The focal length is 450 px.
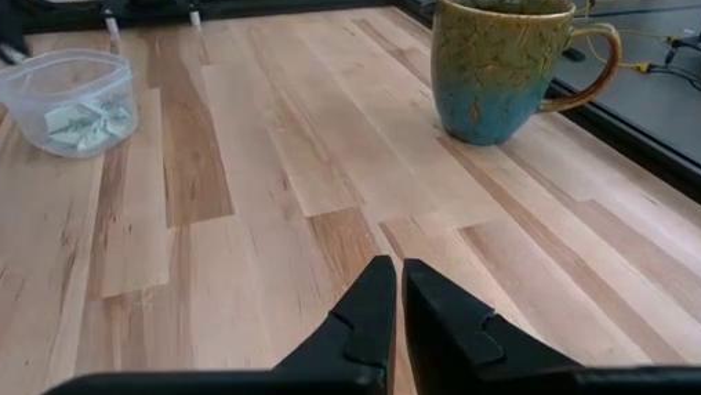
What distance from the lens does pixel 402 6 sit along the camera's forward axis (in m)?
0.71

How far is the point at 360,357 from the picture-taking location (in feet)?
0.20

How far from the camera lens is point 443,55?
13.45 inches

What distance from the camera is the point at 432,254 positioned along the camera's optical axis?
27.7 cm

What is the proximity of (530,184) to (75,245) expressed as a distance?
1.034 ft

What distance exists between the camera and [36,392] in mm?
203

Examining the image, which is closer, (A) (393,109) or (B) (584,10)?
(A) (393,109)

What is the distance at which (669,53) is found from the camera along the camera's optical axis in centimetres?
298.0

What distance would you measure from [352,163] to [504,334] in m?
0.29

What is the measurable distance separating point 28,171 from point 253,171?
0.547ft

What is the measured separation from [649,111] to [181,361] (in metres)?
2.77

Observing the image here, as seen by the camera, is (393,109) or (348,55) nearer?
(393,109)

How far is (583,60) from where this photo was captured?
9.552ft

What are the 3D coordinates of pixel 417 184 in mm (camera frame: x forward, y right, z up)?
(335, 50, 10)

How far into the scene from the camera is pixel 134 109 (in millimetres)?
380

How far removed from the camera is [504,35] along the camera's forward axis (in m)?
0.31

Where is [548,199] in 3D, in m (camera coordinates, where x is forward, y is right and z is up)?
(0.324, 0.145, -0.002)

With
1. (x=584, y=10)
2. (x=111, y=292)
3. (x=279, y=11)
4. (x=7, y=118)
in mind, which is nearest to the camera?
(x=111, y=292)

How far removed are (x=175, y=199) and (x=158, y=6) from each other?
0.43 m

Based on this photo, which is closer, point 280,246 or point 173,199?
point 280,246

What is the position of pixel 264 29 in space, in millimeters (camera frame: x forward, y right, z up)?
(616, -118, 230)

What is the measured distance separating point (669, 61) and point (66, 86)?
3.52 m

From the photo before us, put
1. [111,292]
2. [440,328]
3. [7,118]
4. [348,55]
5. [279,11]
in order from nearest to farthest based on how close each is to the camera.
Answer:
[440,328] → [111,292] → [7,118] → [348,55] → [279,11]
